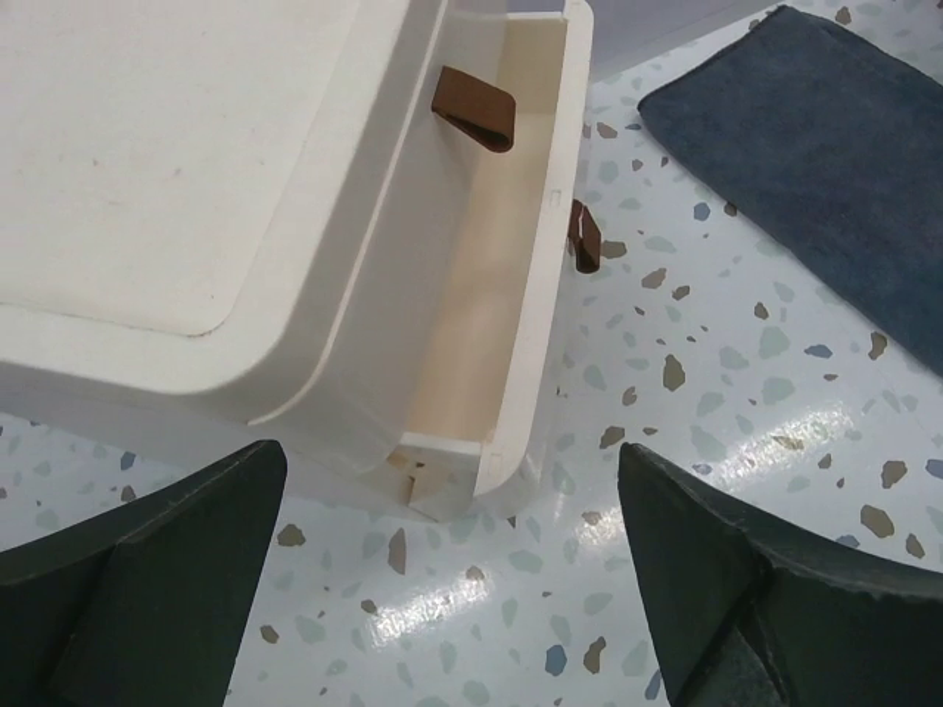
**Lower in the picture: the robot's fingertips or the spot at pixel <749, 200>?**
the robot's fingertips

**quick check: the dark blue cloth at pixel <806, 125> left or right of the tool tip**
right

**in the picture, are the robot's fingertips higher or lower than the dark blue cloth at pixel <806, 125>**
lower

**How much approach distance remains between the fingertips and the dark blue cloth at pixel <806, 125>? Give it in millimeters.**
323

